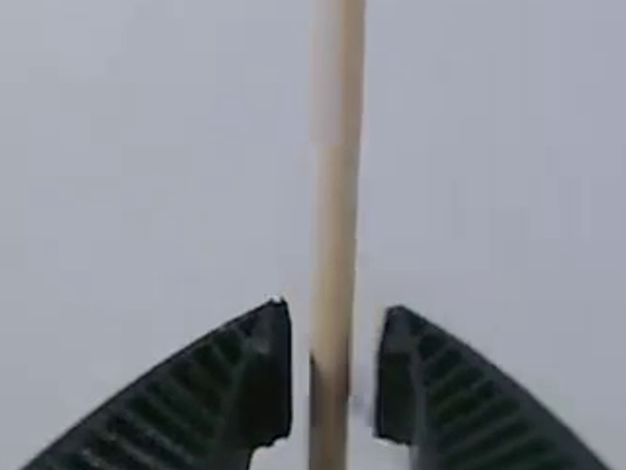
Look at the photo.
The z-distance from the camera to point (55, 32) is 0.460 m.
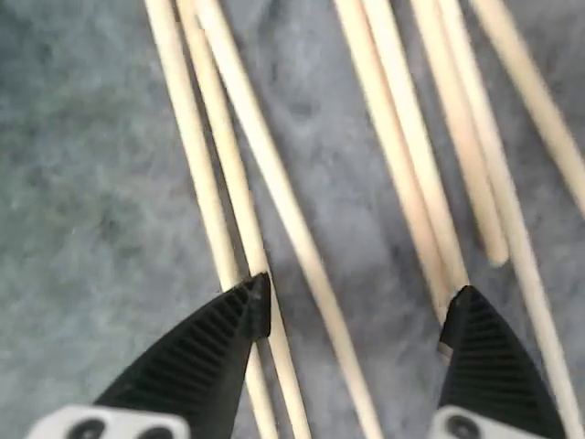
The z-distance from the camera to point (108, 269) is 0.125 m.
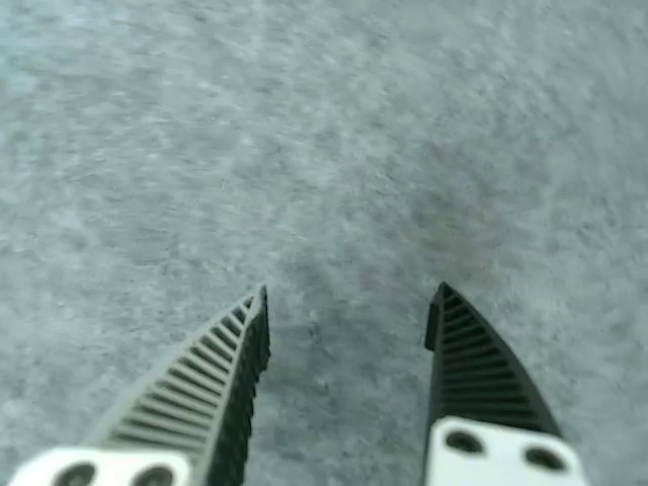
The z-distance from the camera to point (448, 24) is 0.174 m.
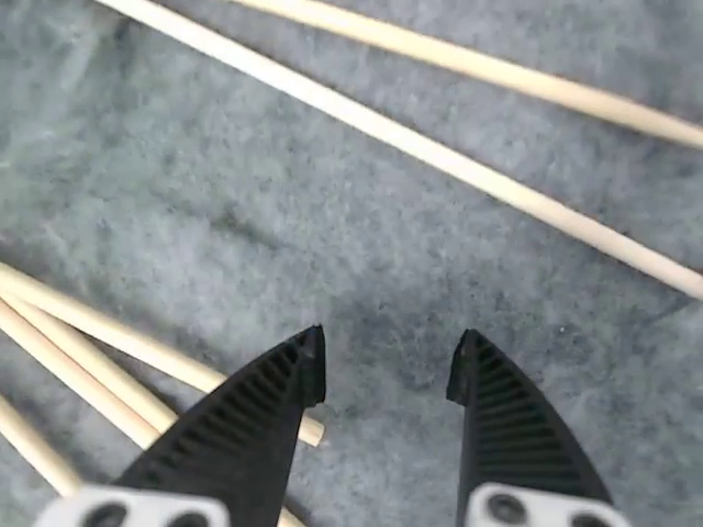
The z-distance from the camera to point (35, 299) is 0.133 m.
